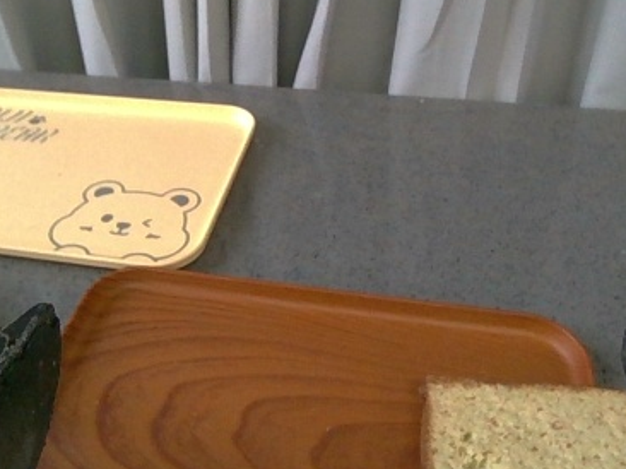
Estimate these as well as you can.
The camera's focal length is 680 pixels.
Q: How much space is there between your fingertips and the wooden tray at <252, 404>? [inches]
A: 11.6 in
